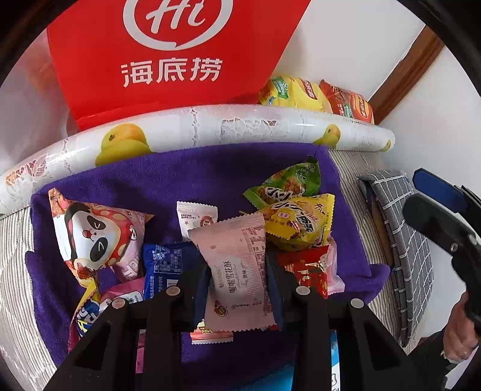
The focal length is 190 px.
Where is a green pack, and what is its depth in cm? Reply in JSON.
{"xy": [289, 183], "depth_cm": 17.1}
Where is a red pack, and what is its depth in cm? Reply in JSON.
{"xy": [307, 271], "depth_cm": 13.5}
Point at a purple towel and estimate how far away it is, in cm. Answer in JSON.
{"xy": [192, 177], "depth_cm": 17.5}
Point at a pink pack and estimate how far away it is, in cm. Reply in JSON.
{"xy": [240, 268], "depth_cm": 10.5}
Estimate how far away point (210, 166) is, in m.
0.18
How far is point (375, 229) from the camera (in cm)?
24.7
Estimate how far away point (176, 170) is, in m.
0.16
